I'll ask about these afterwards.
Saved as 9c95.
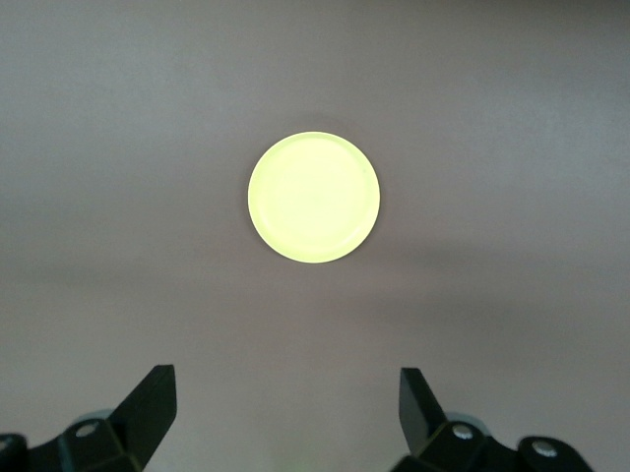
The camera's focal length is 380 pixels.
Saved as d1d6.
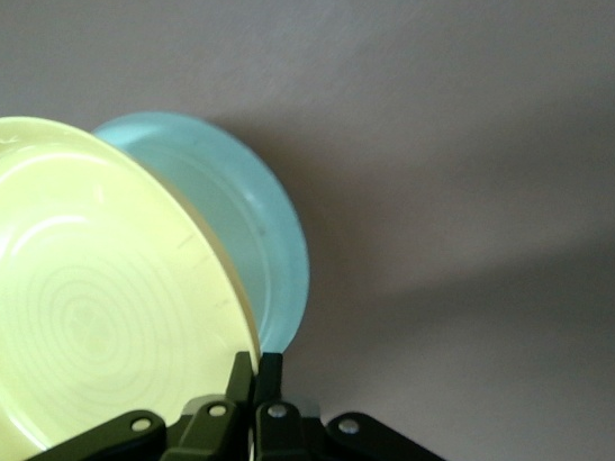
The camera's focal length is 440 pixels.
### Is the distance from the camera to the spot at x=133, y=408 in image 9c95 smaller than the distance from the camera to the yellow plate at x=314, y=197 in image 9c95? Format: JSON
{"value": true}

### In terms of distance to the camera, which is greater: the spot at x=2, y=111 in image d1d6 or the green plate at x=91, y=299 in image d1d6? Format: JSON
{"value": "spot at x=2, y=111 in image d1d6"}

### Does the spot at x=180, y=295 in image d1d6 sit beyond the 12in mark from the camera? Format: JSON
{"value": false}

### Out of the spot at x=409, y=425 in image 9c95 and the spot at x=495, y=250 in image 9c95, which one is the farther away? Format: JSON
{"value": "spot at x=495, y=250 in image 9c95"}

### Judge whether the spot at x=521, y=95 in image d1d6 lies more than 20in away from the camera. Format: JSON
{"value": false}

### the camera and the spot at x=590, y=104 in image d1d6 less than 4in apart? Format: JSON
{"value": false}

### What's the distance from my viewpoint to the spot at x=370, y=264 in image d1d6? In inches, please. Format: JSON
{"value_in": 9.3}

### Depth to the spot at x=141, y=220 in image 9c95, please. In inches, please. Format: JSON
{"value_in": 22.0}

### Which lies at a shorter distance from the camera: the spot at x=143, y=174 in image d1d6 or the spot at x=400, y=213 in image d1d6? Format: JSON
{"value": "spot at x=143, y=174 in image d1d6"}

